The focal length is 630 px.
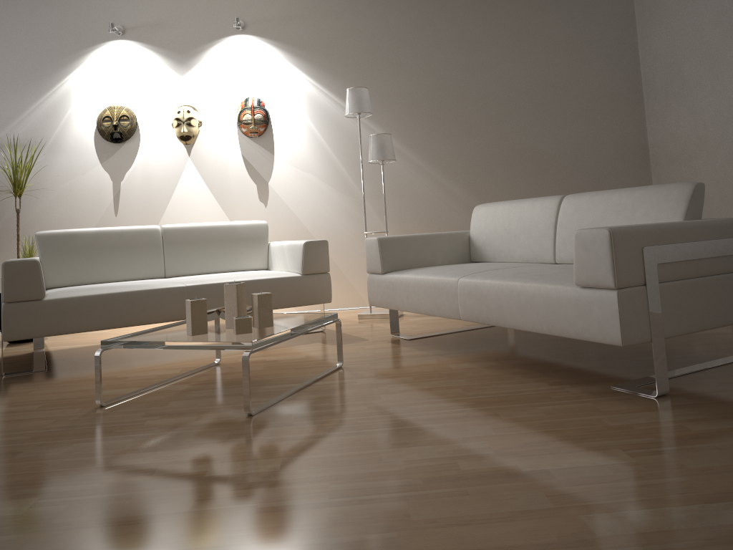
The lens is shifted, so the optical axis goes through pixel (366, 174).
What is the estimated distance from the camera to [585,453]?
165cm

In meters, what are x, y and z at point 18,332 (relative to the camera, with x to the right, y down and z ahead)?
(-1.71, 0.78, 3.08)

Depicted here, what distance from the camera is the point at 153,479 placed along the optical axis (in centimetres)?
165

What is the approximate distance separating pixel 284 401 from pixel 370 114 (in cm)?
269

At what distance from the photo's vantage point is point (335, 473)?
5.30 ft

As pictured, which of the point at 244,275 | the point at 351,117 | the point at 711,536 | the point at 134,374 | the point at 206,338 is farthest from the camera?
the point at 351,117

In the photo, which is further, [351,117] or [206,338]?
[351,117]

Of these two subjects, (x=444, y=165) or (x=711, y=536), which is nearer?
(x=711, y=536)

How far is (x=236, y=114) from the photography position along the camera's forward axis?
201 inches

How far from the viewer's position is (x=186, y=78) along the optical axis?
512cm

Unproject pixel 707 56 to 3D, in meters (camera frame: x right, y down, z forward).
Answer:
(2.39, -0.82, 4.39)

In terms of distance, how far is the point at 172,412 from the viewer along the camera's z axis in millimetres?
2298

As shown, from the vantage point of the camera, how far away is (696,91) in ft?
14.9

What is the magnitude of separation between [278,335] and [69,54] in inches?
148

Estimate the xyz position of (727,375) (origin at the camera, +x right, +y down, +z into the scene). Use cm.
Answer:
(134, 75, 233)

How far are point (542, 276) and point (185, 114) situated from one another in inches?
133

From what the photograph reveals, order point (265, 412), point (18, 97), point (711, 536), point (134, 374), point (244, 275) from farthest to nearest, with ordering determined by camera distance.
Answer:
1. point (18, 97)
2. point (244, 275)
3. point (134, 374)
4. point (265, 412)
5. point (711, 536)

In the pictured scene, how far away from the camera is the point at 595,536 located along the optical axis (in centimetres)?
122

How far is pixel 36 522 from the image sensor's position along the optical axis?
144cm

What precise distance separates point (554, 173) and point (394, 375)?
3052 millimetres

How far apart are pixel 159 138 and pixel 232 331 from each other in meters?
2.95

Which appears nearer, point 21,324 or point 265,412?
point 265,412

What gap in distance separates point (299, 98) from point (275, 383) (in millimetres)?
2929
